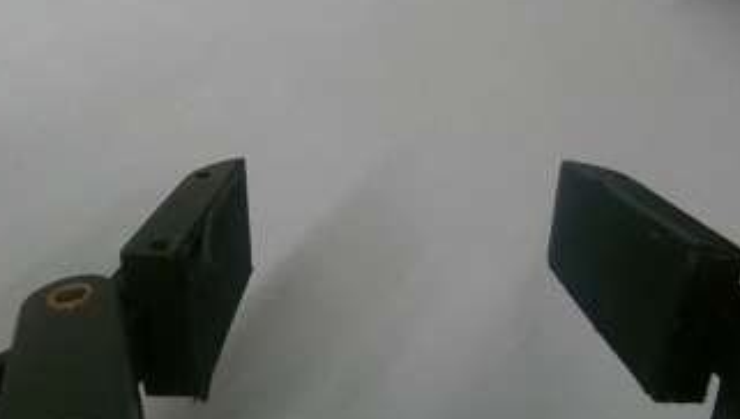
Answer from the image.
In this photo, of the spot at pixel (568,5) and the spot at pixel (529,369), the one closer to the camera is the spot at pixel (529,369).
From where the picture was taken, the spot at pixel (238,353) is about 13 centimeters away.
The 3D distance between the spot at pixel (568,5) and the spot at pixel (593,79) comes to 4 centimeters.
